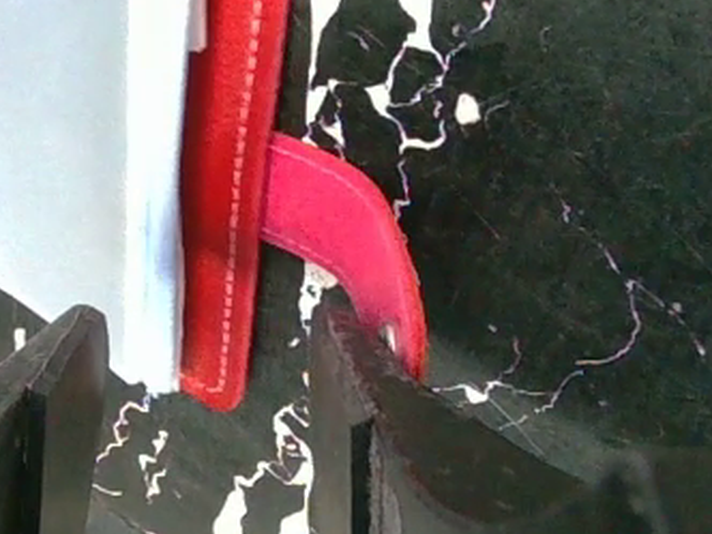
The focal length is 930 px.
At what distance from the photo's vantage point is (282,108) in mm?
152

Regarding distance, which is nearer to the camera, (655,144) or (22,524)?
(22,524)

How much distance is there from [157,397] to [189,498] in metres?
0.029

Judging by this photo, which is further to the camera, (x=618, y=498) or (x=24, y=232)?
(x=24, y=232)

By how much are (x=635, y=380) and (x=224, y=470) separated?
0.323 feet

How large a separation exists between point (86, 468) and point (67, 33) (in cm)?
7.0

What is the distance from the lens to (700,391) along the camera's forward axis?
143 millimetres

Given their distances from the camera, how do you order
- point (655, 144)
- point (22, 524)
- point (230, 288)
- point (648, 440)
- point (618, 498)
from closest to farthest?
point (618, 498) < point (22, 524) < point (655, 144) < point (648, 440) < point (230, 288)

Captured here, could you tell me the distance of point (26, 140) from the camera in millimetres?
167

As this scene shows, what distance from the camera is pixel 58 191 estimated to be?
0.169 metres

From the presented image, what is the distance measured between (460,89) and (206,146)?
0.046 m

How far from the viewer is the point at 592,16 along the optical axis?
122 mm

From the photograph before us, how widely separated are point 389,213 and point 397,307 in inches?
0.59

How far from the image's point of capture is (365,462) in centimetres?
8.9

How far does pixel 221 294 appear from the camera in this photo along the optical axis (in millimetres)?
174

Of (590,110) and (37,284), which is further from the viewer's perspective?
(37,284)

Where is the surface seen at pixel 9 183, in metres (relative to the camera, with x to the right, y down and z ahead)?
(-0.068, -0.016, 0.176)

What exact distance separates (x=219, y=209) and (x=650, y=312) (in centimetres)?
7.2

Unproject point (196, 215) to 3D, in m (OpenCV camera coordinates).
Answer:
(-0.029, -0.009, 0.166)

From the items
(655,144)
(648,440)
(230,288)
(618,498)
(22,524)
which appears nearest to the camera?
(618,498)

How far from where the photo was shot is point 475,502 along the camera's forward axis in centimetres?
7.1

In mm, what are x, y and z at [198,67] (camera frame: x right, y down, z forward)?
(-26, -33, 150)

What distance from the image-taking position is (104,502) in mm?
241
